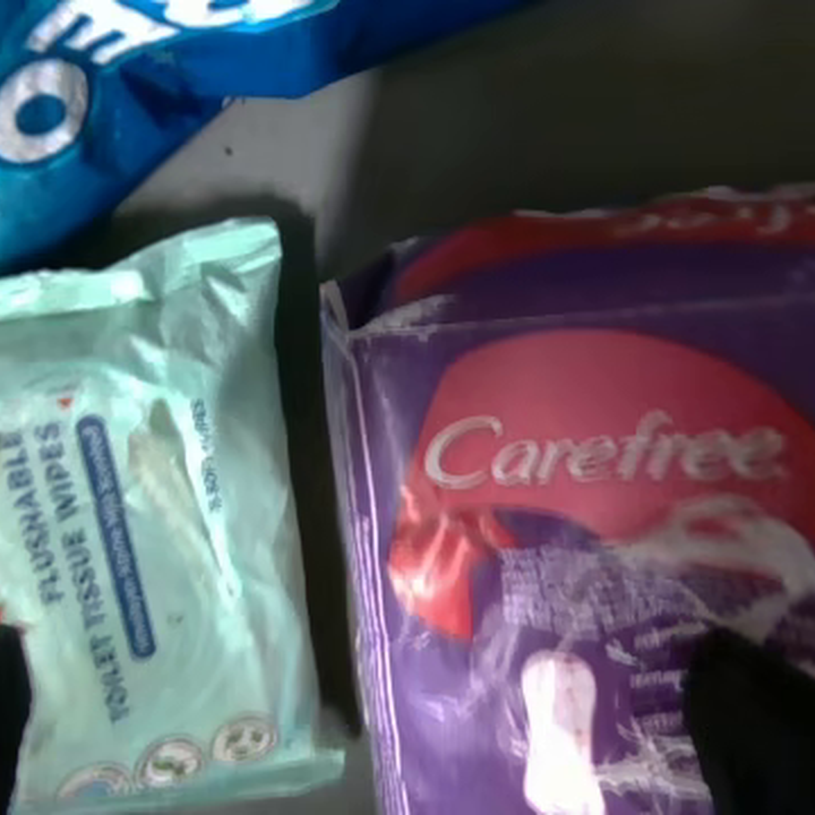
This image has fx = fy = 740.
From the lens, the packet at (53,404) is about 12.2 cm away.
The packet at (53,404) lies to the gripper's left.
